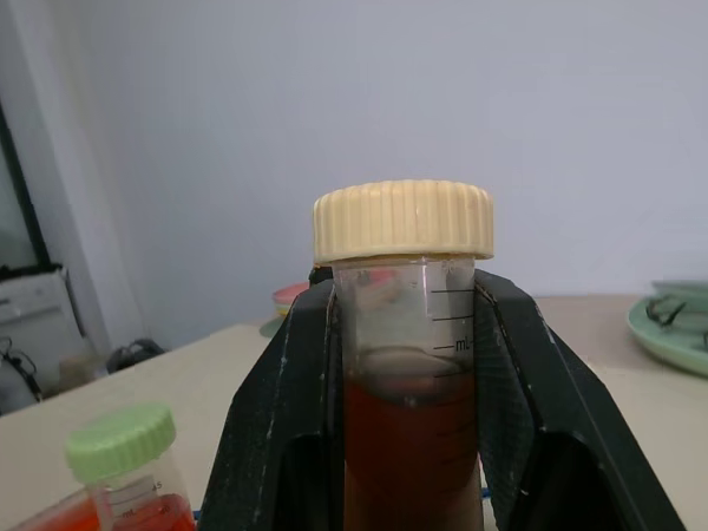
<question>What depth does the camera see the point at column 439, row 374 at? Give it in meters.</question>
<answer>roughly 0.08 meters</answer>
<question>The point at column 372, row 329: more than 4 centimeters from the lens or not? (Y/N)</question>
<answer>Y</answer>
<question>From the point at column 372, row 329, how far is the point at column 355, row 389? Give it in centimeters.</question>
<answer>roughly 1 centimeter</answer>
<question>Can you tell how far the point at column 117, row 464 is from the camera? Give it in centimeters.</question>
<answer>roughly 15 centimeters</answer>
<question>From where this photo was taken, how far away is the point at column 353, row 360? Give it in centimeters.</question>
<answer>roughly 8 centimeters</answer>
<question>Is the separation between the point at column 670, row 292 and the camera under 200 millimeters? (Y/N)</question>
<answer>N</answer>
